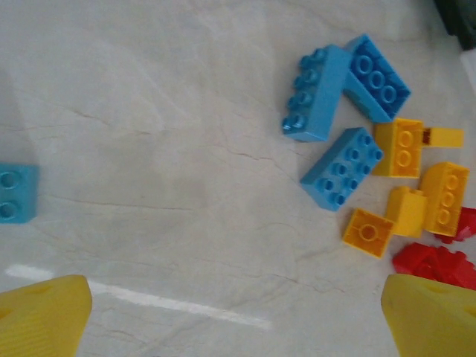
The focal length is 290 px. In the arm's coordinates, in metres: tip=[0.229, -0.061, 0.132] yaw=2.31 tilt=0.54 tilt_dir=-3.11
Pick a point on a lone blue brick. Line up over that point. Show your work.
Lone blue brick: at (16, 191)
Spot straight below the gripper: (173, 222)
Offset right in the picture ≈ -0.086 m
Offset up in the picture ≈ 0.027 m
Picture right, in the arm's axes = (cos(yaw), sin(yaw)) = (cos(2.31), sin(2.31)) = (-0.674, 0.739)
Picture up, in the arm's axes = (-sin(yaw), cos(yaw)) = (-0.739, -0.674)
Move = offset right × picture right + offset up × picture up = -0.086 × (-0.674, 0.739) + 0.027 × (-0.739, -0.674) = (0.038, -0.082) m
Goal = tip + move = (0.229, -0.061) + (0.038, -0.082) = (0.267, -0.143) m
Length of the move = √(0.038² + (-0.082)²) = 0.090 m
Lined up before moving (within 0.02 m)? 0.090 ≥ 0.02, so no
